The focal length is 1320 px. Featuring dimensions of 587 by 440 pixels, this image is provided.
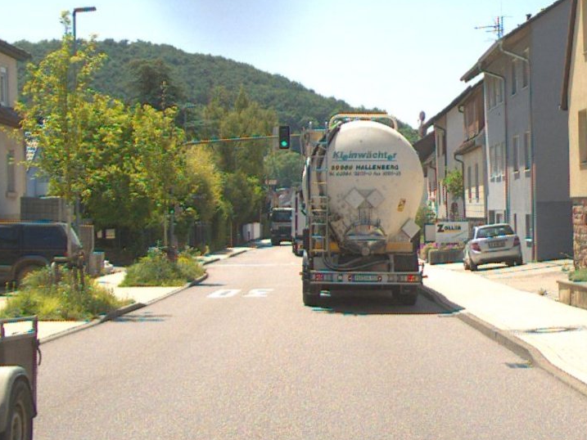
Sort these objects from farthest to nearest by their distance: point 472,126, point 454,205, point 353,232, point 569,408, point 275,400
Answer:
point 454,205 → point 472,126 → point 353,232 → point 275,400 → point 569,408

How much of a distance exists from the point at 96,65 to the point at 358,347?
459 inches

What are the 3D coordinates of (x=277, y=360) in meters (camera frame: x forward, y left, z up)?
(16.06, 0.19, -1.61)

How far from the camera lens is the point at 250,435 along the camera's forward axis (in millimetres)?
9964

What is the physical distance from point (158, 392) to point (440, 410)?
3.14 meters

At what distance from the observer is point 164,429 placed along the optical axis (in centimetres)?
1024

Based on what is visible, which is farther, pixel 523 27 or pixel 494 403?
pixel 523 27

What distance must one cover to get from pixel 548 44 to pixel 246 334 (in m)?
26.1

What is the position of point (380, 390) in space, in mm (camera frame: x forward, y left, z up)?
(12729, -834, -1571)

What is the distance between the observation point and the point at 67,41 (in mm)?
27205

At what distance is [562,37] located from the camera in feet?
143

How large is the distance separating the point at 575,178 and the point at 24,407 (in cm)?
2949

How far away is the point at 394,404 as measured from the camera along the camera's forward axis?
11681 mm

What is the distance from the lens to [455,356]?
1622 cm

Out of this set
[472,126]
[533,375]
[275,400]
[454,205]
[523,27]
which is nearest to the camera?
[275,400]

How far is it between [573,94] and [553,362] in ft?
72.7

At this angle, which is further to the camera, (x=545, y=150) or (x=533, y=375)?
(x=545, y=150)

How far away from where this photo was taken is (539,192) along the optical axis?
43.7m

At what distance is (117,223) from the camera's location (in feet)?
194

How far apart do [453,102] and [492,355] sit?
61335 mm

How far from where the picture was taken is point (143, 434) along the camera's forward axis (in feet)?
33.4

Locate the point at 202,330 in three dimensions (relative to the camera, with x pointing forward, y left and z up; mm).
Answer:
(21952, 1459, -1721)

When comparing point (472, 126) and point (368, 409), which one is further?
point (472, 126)
